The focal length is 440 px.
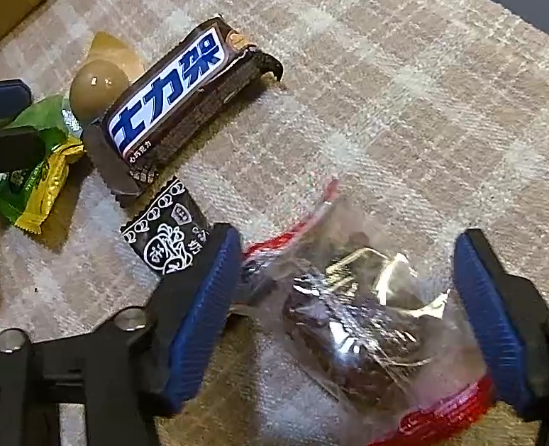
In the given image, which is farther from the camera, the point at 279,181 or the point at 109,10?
the point at 109,10

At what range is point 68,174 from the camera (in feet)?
0.56

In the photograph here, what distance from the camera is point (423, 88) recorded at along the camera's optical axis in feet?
0.48

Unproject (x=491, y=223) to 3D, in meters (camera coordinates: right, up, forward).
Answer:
(0.069, -0.002, 0.129)

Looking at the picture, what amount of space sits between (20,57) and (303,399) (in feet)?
0.70

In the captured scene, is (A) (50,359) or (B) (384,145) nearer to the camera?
(A) (50,359)

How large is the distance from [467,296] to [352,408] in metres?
0.04

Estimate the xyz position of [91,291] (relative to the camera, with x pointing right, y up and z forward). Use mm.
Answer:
(-68, -28, 153)

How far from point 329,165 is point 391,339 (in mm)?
66

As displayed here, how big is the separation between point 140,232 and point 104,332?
0.07 metres

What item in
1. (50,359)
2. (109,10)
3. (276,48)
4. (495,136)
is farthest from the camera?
(109,10)

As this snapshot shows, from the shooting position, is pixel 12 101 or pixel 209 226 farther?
pixel 12 101

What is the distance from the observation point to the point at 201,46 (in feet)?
0.48

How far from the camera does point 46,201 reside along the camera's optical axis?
15.9cm

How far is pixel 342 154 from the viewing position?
147mm

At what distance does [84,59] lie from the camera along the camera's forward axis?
18.6cm

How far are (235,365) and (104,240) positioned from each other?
0.07 metres

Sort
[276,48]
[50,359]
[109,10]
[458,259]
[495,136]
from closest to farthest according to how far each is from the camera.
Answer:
[50,359] → [458,259] → [495,136] → [276,48] → [109,10]

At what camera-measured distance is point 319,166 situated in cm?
14.7

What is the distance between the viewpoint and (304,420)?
0.417ft

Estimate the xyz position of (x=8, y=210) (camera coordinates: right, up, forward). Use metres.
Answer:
(-0.116, -0.001, 0.166)

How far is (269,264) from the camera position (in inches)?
4.73

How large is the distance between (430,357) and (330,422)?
0.04 meters
